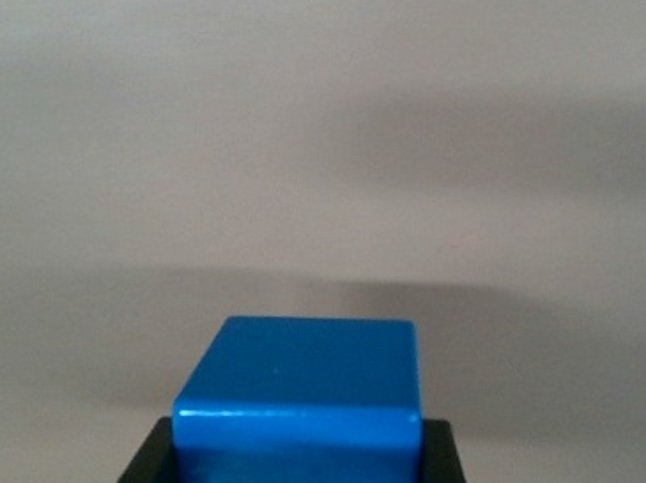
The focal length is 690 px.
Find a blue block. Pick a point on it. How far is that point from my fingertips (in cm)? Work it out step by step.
Where the fingertips would meet: pixel (308, 457), depth: about 16.4 cm
Blue block: pixel (294, 480), depth: about 13.6 cm
Ahead = object depth - fingertip depth = 13.6 - 16.4 = -2.8 cm
Right of the fingertips: about -0.1 cm
Down from the fingertips: about -0.6 cm
Distance = sqrt(ahead^2 + right^2 + down^2) = sqrt((-2.8)^2 + (-0.1)^2 + (-0.6)^2) = 2.9 cm
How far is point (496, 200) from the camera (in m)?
0.224
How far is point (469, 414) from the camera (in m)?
0.243
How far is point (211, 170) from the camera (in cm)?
22.9
